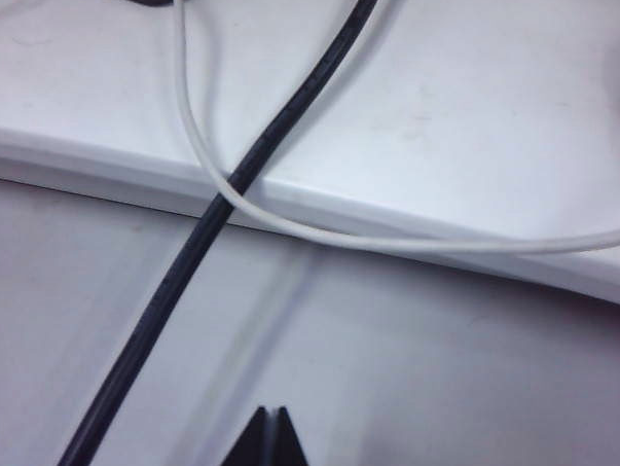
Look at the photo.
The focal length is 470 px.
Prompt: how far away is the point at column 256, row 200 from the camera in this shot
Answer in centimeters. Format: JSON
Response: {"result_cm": 14.8}

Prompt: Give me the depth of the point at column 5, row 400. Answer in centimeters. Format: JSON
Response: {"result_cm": 15.0}

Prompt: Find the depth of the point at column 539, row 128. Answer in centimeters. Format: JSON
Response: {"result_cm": 15.5}

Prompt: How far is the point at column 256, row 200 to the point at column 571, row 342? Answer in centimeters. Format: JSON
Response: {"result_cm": 11.3}

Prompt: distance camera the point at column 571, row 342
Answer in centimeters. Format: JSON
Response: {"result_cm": 15.4}

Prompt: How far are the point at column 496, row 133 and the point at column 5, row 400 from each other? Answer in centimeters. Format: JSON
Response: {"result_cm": 18.0}

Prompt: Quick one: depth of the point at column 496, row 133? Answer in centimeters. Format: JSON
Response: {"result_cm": 15.4}

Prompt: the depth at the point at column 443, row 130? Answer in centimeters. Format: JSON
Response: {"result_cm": 15.5}

